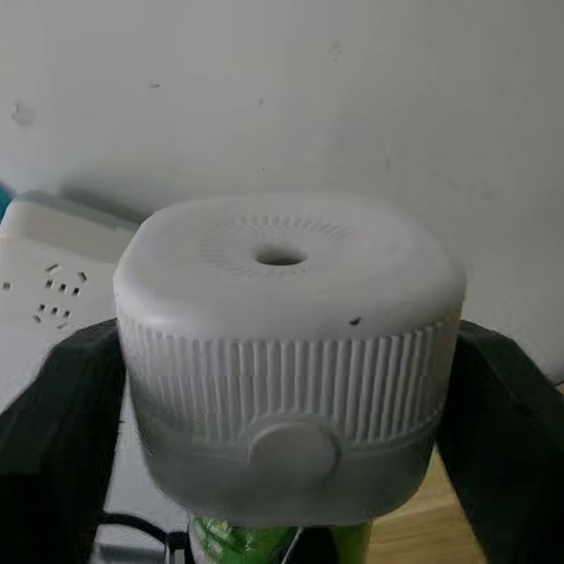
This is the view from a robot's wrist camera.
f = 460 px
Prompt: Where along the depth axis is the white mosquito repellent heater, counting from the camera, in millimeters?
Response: 64

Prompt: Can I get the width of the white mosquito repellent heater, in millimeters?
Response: 51

